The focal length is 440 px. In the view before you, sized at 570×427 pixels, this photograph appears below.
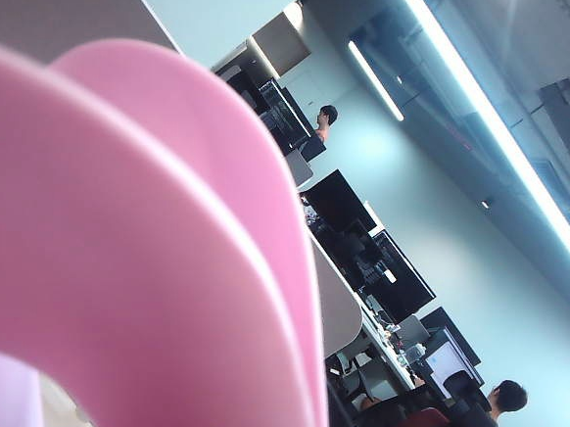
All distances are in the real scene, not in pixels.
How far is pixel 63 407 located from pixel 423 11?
400.9 centimetres

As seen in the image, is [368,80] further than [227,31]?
Yes

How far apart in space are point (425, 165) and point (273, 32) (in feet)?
8.059

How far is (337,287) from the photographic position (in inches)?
19.05

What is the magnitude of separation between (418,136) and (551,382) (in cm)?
278.3

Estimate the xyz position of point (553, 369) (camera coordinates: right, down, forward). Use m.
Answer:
(2.497, 1.451, 4.104)

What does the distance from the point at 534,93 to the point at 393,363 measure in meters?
2.339

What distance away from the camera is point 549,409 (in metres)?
4.026

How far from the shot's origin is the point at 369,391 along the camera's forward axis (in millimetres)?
3070

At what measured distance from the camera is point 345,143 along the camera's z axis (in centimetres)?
521.7

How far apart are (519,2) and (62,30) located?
3.358 m

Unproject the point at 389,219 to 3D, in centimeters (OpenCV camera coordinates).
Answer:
(113.8, 7.0, 483.3)

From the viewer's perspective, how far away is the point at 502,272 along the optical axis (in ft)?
14.566

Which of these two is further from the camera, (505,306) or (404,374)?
(505,306)

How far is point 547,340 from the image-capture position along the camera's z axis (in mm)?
4180

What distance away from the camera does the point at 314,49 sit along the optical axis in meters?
5.452

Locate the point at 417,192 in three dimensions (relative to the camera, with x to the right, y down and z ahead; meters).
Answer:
(1.457, -0.231, 4.866)

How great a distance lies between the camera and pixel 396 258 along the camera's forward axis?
3.796 m

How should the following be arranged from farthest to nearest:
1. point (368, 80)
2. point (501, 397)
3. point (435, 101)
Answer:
point (368, 80)
point (435, 101)
point (501, 397)

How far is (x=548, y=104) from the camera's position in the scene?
3364 mm

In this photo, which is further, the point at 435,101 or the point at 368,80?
the point at 368,80

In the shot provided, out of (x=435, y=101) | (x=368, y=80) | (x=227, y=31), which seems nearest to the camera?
(x=227, y=31)

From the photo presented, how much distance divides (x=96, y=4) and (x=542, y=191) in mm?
4078
